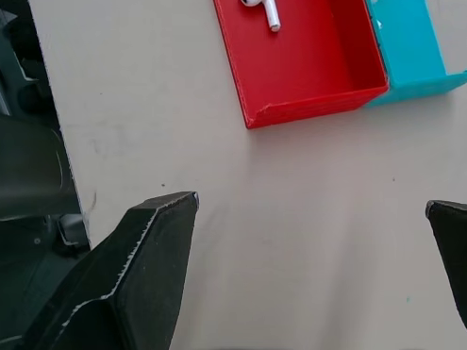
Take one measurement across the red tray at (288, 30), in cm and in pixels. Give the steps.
True size ≈ 7.8 cm
Endpoints: (225, 47), (367, 11)
Size in the image = √((367 - 225)² + (47 - 11)²) = 146 px
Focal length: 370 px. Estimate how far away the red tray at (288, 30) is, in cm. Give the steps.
Distance from the camera = focal length · true size / size in the image = 370 · 7.8 / 146 = 19.8 cm
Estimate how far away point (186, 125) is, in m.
0.186
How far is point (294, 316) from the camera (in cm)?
18.5
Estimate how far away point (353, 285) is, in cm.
19.8
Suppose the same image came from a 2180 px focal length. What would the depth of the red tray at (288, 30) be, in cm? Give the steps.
Distance from the camera = focal length · true size / size in the image = 2180 · 7.8 / 146 = 116.5 cm
